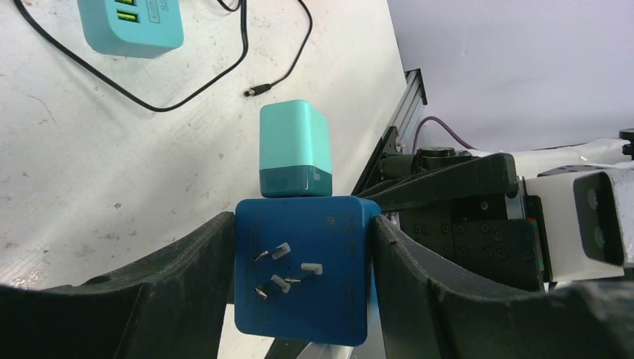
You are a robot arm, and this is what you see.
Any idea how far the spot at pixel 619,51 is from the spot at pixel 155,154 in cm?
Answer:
approx. 74.7cm
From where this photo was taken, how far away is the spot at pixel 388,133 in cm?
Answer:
approx. 59.5cm
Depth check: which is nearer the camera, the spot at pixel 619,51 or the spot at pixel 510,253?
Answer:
the spot at pixel 510,253
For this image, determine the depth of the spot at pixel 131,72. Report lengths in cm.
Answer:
approx. 22.0cm
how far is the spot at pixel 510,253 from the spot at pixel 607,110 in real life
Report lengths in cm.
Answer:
approx. 65.6cm
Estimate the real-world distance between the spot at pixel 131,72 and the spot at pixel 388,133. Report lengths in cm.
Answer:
approx. 45.6cm
